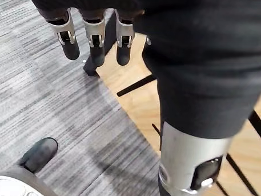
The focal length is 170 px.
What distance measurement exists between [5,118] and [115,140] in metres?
0.365

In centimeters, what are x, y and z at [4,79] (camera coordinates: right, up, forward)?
(-41.4, 6.0, 54.0)

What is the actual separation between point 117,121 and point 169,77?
23.01 inches

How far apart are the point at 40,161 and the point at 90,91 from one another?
11.13 inches

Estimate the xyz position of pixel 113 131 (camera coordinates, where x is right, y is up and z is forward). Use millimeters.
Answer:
(-62, -125, 628)

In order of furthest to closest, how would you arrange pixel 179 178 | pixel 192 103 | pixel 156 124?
pixel 156 124
pixel 179 178
pixel 192 103

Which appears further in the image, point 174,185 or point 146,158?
point 146,158

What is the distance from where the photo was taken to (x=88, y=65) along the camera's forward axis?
0.615 meters

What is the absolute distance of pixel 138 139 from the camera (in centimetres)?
65.5

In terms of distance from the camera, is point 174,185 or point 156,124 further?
point 156,124

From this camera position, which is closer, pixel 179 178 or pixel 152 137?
pixel 179 178

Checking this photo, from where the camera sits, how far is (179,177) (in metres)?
0.100

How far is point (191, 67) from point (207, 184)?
0.076 meters

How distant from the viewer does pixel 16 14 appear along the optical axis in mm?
603

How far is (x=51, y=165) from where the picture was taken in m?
0.532

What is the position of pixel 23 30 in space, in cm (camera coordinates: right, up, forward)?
(-38.1, 24.2, 59.7)

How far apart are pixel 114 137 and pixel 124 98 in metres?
0.174

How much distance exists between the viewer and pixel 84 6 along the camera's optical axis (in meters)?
0.089

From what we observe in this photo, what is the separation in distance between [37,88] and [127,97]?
0.311 m

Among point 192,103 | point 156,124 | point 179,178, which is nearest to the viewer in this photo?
point 192,103

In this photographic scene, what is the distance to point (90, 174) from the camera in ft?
1.865

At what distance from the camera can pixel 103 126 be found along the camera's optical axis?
61.8 centimetres

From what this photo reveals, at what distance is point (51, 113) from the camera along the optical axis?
56.4cm
